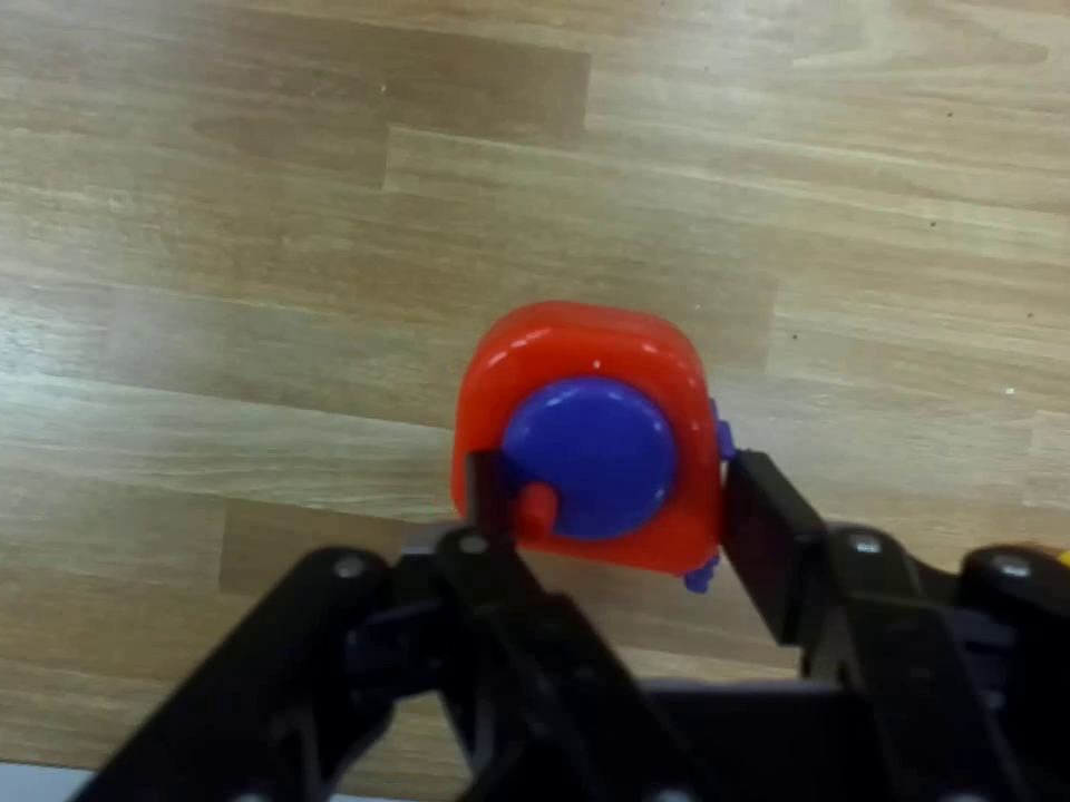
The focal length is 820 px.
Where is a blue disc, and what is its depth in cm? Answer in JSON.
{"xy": [589, 443], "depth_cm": 16.1}
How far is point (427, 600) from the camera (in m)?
0.119
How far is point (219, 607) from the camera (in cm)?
23.0
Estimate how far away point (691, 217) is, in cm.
22.4
